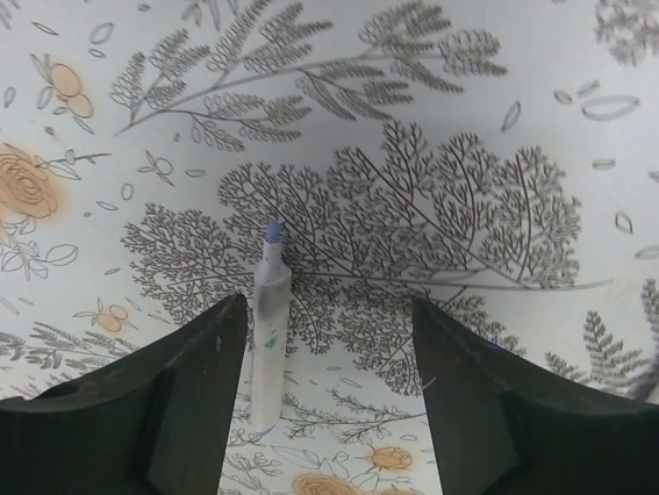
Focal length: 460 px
### Distance of point (401, 382) from the lens? Give it in centimetres.
17.3 cm.

### Distance of point (7, 58) from the lens? Give it in centimetres.
13.5 cm.

### Distance of point (465, 210) from the lens? Give it in centimetres.
12.6 cm.

### Distance of point (14, 374) from the lens? Give it in centimetres.
25.2 cm.

